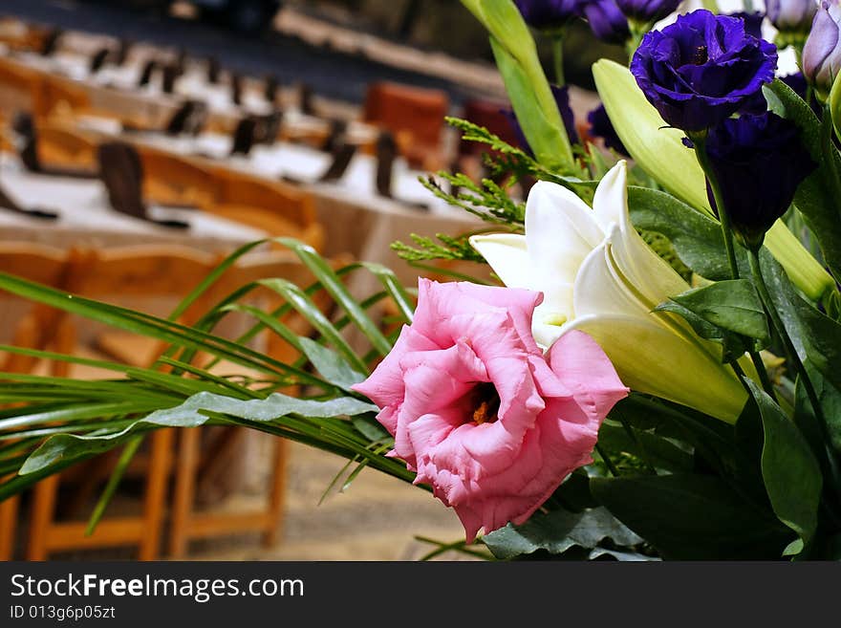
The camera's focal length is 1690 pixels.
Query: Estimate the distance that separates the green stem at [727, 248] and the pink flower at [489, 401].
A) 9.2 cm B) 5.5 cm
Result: A
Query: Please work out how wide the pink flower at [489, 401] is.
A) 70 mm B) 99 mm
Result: A
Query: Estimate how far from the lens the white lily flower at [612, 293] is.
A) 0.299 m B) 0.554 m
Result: B
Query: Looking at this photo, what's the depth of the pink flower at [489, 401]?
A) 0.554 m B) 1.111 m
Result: A
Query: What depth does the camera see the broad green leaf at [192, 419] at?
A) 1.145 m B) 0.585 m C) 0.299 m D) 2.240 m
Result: B
